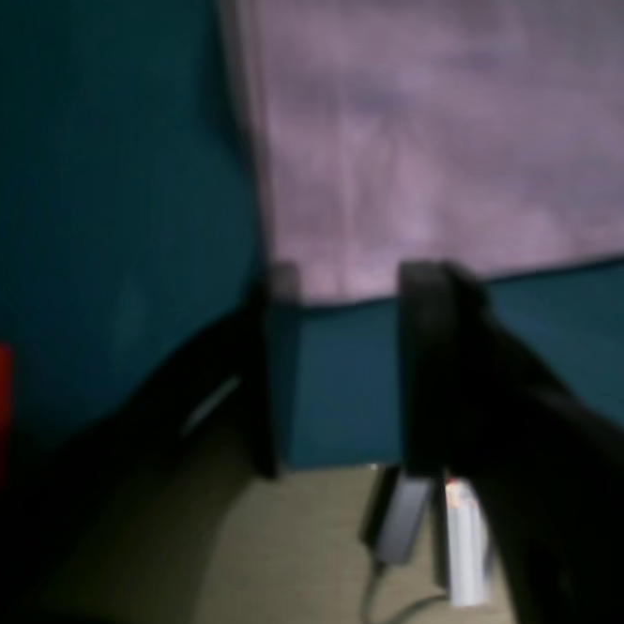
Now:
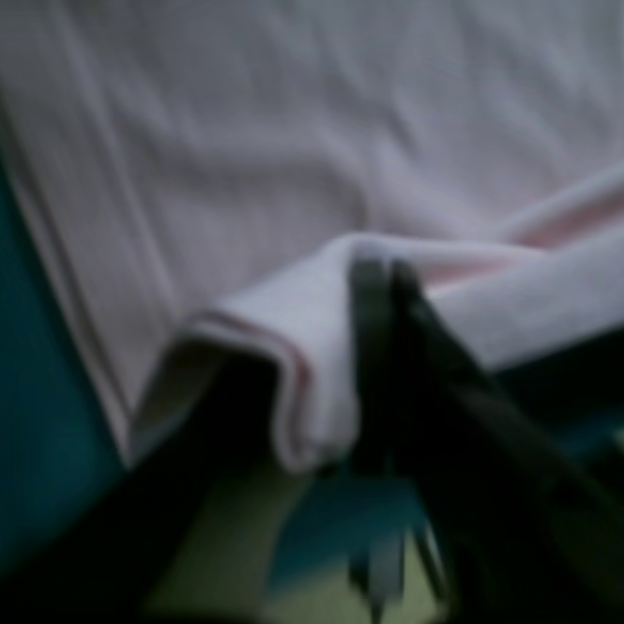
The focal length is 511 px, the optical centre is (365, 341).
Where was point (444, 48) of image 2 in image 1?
out of view
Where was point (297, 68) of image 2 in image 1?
out of view
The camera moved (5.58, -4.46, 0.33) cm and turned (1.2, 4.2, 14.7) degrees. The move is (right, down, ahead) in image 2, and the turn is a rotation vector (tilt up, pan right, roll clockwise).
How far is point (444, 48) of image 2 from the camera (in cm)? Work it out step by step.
In image 1: out of view, so can't triangulate
Depth by eye ≈ 18.6 cm
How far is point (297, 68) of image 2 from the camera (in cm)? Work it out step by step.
In image 1: out of view, so can't triangulate
Depth by eye ≈ 17.6 cm
